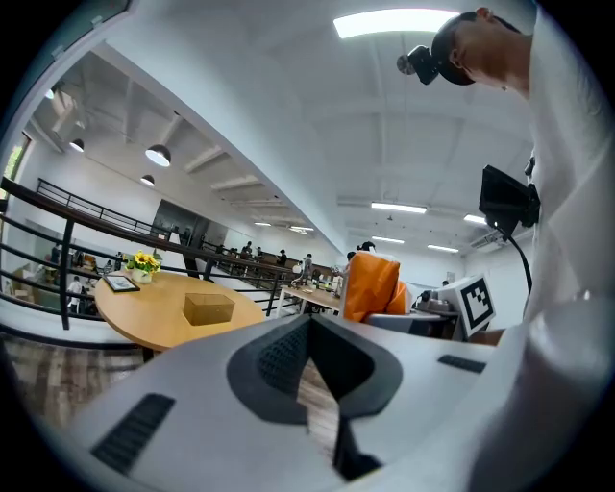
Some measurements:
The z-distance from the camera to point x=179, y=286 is 0.8 meters.
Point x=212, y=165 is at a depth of 4.0 meters.
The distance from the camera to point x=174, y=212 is 4.5 meters.
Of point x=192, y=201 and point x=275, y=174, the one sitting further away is point x=192, y=201.
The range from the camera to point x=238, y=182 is 4.6 meters.
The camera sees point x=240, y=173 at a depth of 4.2 meters.
